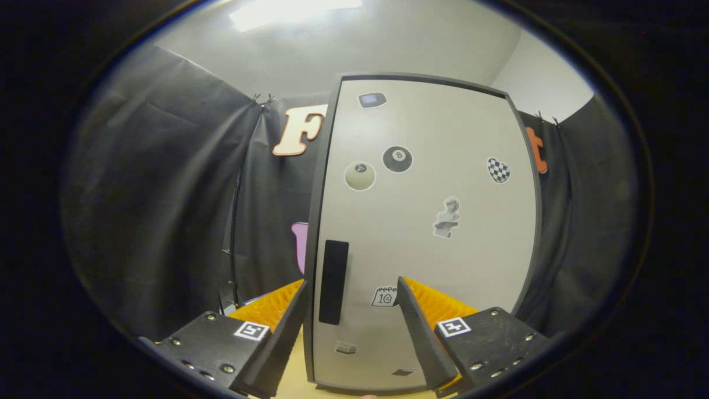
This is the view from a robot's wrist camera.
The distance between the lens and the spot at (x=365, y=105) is three hundred nine millimetres.
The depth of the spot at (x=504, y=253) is two hundred twenty-five millimetres.
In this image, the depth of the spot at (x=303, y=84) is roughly one thousand fifty millimetres.
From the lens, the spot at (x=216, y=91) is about five hundred seventy-five millimetres away.
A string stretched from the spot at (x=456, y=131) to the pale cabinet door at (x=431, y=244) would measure two hundred eighteen millimetres.
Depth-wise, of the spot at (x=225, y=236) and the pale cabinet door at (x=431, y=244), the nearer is the pale cabinet door at (x=431, y=244).
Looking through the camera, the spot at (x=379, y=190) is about two hundred seventy-nine millimetres away.
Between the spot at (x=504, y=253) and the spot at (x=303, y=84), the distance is one thousand four hundred thirty-two millimetres.
